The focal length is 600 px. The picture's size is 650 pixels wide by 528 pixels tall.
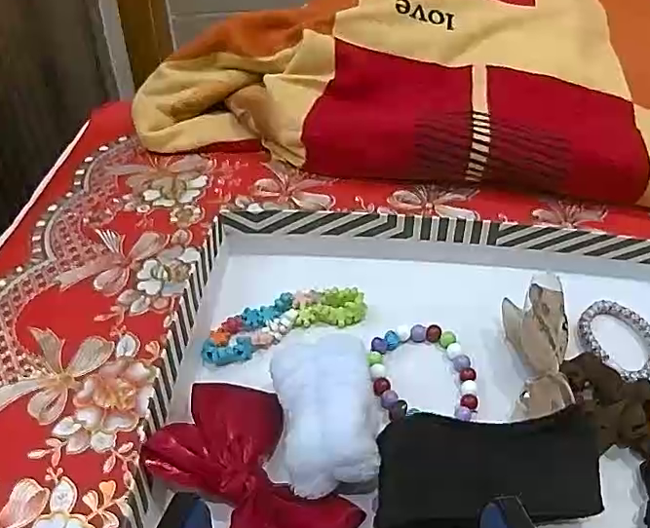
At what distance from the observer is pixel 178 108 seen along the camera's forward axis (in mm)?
511

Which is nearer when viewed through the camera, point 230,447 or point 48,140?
point 230,447

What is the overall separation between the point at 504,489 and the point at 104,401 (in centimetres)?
22.0

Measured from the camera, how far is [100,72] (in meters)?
0.74

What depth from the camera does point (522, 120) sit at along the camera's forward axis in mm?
444

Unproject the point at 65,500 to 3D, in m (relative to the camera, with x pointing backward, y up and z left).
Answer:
(-0.272, -0.116, 0.135)

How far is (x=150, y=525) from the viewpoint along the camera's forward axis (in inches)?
9.67

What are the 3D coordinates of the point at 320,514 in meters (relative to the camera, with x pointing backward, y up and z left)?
(-0.250, -0.110, 0.003)

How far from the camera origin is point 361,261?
39.5 cm

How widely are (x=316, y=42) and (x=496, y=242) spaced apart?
235 mm

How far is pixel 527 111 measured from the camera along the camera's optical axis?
45.0 centimetres

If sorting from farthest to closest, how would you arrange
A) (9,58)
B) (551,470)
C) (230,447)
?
(9,58), (230,447), (551,470)

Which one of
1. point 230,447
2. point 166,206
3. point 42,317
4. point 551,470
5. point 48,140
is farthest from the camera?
point 48,140

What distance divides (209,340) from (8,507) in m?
0.15

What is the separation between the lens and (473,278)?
15.11 inches

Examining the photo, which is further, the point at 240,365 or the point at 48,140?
the point at 48,140

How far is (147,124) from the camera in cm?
50.3

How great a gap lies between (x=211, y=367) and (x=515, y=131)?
28.2 centimetres

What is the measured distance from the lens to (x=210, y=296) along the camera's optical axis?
0.36 m

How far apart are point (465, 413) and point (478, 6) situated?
0.39 m

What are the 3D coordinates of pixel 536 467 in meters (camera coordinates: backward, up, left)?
(-0.246, -0.089, -0.095)

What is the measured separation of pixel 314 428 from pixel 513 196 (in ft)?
0.93

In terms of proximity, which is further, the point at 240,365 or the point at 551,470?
the point at 240,365
